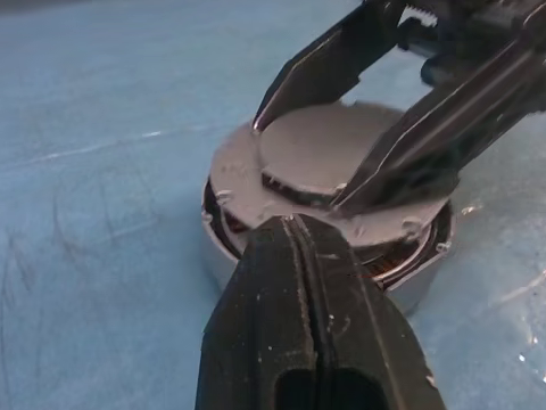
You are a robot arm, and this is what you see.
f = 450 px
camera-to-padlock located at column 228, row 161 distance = No padlock in this image
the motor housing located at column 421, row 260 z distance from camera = 14.5 cm
